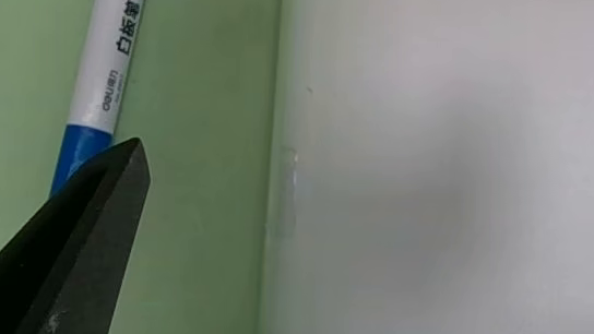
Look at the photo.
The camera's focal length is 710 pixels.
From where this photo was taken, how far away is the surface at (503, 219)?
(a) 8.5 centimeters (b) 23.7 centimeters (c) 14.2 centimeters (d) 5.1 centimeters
b

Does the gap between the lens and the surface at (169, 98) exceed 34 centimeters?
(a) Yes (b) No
b

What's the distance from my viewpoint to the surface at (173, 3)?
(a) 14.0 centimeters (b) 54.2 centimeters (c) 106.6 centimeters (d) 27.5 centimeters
d

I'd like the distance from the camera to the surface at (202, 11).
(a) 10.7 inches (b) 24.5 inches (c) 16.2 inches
a

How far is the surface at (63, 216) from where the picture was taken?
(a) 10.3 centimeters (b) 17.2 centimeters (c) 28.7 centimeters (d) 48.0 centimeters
a

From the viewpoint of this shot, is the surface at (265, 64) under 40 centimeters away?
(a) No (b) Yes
b

